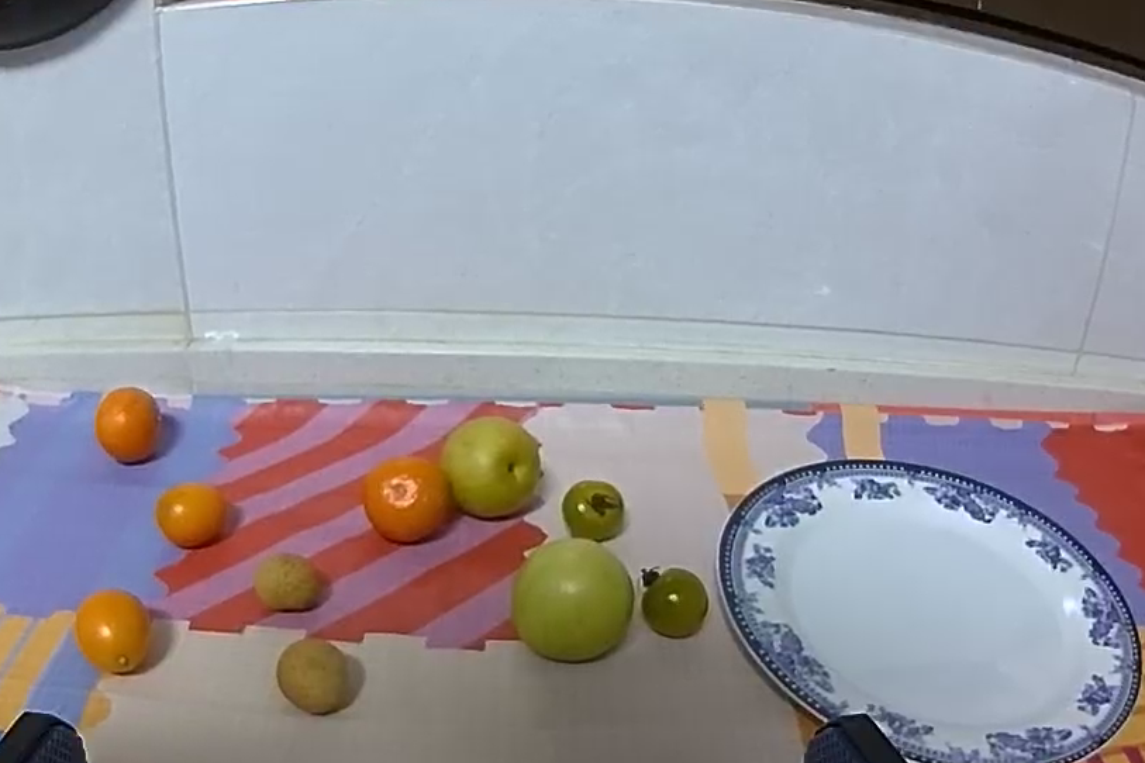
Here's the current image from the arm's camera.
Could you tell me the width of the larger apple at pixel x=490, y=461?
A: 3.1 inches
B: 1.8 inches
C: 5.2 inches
B
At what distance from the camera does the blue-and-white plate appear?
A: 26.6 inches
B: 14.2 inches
B
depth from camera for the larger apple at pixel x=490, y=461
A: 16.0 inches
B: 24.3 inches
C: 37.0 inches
A
